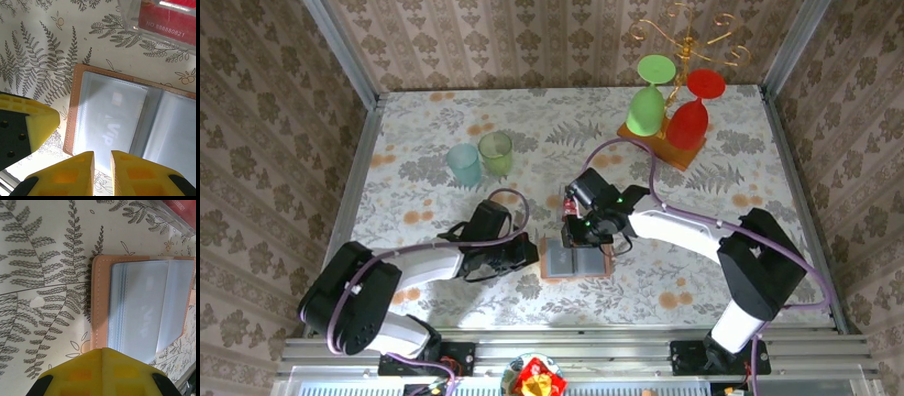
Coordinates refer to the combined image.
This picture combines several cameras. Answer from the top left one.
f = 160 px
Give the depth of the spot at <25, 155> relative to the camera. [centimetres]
about 13.5 centimetres
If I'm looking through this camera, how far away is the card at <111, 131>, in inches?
about 5.8 inches
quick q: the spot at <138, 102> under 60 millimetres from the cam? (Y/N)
N
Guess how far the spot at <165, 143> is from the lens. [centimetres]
about 12.6 centimetres
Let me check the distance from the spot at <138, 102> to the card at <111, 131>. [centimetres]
about 3.8 centimetres
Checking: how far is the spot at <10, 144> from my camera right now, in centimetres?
about 12.7 centimetres
